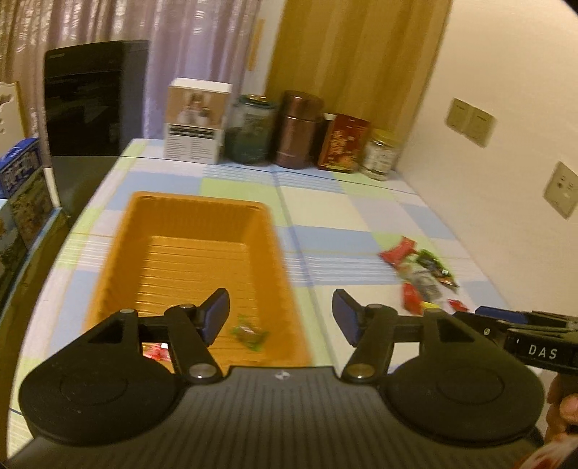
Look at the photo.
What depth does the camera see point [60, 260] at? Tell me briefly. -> 299 mm or so.
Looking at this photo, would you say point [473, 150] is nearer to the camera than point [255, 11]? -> Yes.
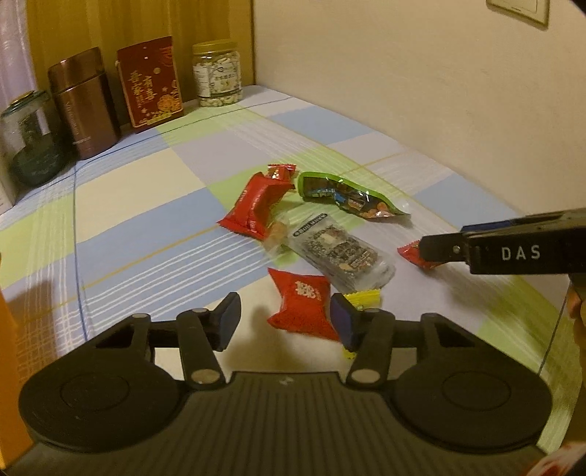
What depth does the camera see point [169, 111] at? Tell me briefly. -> 460 mm or so.
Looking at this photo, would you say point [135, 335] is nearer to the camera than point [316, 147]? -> Yes.
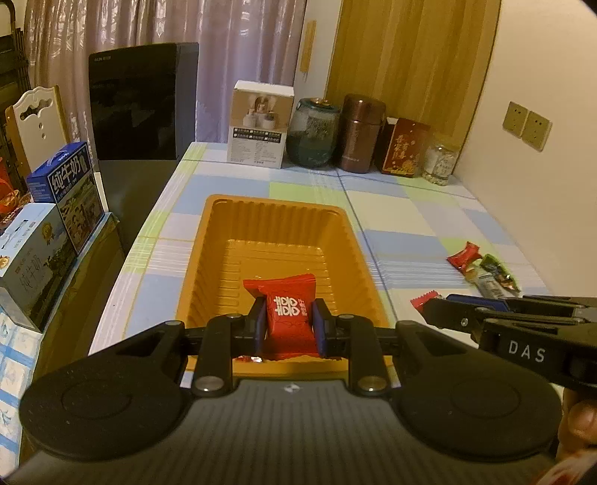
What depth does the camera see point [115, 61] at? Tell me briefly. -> 583 mm or so.
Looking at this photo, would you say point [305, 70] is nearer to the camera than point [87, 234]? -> No.
